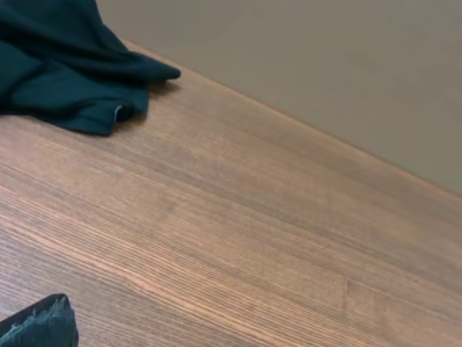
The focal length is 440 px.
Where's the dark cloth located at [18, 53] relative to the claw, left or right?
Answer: left
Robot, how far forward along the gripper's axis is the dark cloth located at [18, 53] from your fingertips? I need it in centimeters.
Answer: 32.4
